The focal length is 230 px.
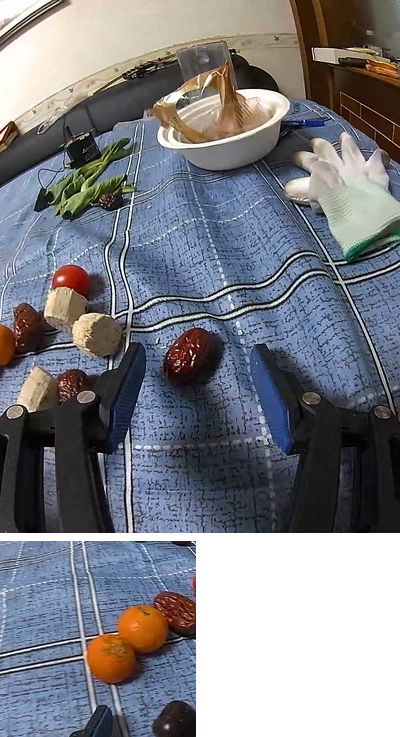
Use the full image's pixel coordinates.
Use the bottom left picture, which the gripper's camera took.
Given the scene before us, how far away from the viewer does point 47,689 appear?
0.493ft

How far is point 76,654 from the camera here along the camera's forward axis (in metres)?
0.168

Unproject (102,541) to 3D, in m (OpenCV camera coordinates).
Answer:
(-0.001, -0.127, 0.281)

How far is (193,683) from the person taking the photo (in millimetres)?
142

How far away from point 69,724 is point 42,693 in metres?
0.029

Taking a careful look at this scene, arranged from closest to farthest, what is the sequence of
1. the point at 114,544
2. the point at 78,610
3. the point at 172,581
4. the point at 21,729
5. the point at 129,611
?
the point at 21,729, the point at 129,611, the point at 78,610, the point at 172,581, the point at 114,544

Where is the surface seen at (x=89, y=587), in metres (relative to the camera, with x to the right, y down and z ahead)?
(-0.009, -0.048, 0.214)

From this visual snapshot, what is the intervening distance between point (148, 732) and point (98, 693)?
40 mm

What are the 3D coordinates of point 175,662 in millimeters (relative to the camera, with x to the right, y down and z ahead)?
(55, 17, 155)

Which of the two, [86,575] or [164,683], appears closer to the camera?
[164,683]

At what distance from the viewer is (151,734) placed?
0.124 metres

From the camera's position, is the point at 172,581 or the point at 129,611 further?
the point at 172,581

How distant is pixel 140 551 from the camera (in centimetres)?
24.5

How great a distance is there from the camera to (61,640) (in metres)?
0.177

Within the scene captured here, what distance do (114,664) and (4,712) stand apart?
0.273 feet

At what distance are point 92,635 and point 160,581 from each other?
96 millimetres

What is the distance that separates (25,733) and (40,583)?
0.490 feet

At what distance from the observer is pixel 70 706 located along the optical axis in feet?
0.460

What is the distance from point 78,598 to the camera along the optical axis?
0.678 ft

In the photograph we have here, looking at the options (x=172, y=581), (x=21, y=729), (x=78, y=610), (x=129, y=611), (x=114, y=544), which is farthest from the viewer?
(x=114, y=544)

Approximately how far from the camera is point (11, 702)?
0.146 metres

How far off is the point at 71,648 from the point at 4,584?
127mm

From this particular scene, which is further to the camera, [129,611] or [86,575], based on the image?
[86,575]
